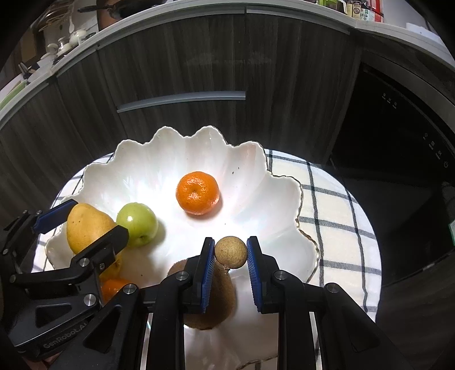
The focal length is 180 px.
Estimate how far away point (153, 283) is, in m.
0.159
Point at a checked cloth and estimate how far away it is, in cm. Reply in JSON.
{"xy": [330, 205], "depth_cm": 21.4}
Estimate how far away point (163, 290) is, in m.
0.063
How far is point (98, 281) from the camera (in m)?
0.070
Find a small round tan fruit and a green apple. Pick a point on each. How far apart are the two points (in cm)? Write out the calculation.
Small round tan fruit: pixel (231, 252), depth ≈ 10.8 cm
Green apple: pixel (138, 222), depth ≈ 15.5 cm
Offset in the image plane ≈ 9.2 cm
Depth offset = 15.5 - 10.8 = 4.7 cm
Distance = √(offset in the image plane² + depth offset²) = √(9.2² + 4.7²) = 10.3 cm
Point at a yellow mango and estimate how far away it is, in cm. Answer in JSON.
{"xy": [84, 224], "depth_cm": 10.5}
